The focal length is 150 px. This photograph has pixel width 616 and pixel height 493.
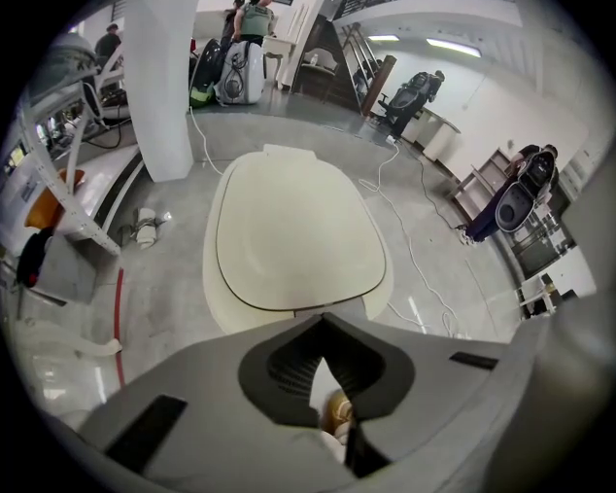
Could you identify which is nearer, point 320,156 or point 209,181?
point 209,181

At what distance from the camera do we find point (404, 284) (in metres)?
0.656

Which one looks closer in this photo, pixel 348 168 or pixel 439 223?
pixel 348 168

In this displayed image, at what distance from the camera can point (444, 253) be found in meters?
0.925

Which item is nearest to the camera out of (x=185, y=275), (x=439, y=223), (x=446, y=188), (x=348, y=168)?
(x=185, y=275)

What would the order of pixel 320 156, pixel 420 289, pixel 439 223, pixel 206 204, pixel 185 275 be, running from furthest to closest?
pixel 439 223 → pixel 320 156 → pixel 420 289 → pixel 206 204 → pixel 185 275

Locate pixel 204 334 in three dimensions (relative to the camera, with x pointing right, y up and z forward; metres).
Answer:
(-0.302, -0.254, 0.346)

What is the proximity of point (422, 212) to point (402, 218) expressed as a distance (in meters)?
0.406

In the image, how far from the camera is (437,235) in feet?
3.333

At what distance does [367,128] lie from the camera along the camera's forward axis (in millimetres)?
1113

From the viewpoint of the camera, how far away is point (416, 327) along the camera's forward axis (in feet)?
1.814

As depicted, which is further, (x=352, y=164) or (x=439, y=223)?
(x=439, y=223)

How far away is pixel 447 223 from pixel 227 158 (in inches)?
83.81

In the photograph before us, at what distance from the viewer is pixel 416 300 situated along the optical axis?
625mm

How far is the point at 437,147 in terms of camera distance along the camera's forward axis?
1584mm

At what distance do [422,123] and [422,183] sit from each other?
1.628 m

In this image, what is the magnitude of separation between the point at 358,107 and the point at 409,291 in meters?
2.892

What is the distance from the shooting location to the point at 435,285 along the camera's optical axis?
71.8 centimetres

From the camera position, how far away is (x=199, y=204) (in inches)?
21.53

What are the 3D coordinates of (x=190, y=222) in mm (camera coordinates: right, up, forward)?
(-467, 93, 499)

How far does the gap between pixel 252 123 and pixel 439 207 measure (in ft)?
6.785

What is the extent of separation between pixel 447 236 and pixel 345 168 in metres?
1.185

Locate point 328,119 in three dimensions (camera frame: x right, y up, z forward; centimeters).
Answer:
(14.0, 93.0, 85.8)
